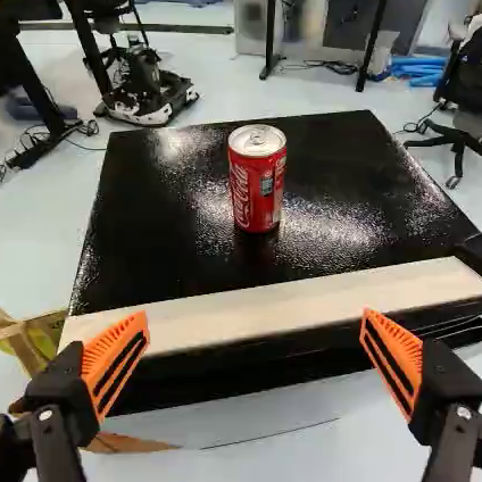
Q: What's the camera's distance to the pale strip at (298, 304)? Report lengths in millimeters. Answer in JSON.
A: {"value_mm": 269}
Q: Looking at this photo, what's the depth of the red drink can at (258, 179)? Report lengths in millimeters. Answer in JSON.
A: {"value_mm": 262}
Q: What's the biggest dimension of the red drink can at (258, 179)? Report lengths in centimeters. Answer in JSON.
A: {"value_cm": 11.4}
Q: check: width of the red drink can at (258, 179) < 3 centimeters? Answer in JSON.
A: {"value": false}
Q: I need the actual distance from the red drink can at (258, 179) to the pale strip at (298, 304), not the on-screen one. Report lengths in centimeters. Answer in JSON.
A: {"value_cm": 12.8}
